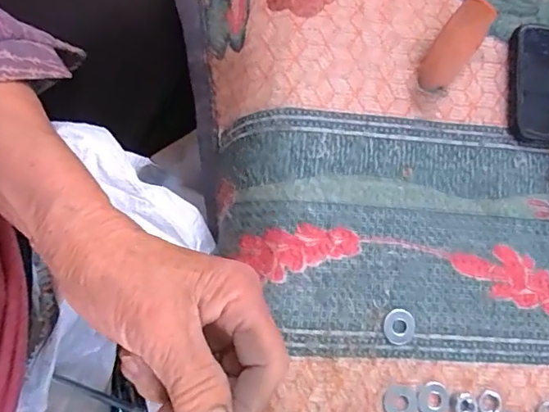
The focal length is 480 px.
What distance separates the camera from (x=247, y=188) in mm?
287

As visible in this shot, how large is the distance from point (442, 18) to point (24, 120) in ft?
0.818

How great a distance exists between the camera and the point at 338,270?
273 millimetres

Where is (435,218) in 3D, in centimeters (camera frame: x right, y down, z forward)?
(9.7, 0.7, 28.0)

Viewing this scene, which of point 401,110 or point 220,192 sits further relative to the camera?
point 220,192

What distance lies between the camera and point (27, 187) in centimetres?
24.6

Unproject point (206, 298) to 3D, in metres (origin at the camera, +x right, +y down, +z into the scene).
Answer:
(-0.030, 0.042, 0.226)

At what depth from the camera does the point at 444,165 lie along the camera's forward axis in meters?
0.284

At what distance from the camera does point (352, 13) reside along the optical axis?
293 mm

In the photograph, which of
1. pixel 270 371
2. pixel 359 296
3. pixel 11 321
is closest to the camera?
pixel 270 371

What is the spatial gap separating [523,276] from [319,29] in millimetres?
195

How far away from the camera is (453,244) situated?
0.278 m

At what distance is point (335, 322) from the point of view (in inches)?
10.54

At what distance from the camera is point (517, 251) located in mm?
279

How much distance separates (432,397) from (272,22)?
9.49 inches

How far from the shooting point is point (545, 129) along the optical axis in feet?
0.898

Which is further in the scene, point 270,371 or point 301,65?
point 301,65

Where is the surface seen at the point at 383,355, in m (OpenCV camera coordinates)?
(0.062, 0.083, 0.270)

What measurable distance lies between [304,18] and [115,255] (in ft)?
0.587

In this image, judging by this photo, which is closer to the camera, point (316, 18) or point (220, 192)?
point (316, 18)

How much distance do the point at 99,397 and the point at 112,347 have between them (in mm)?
39

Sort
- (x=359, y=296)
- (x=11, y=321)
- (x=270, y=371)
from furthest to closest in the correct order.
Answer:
1. (x=11, y=321)
2. (x=359, y=296)
3. (x=270, y=371)

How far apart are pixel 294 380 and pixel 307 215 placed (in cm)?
8.8
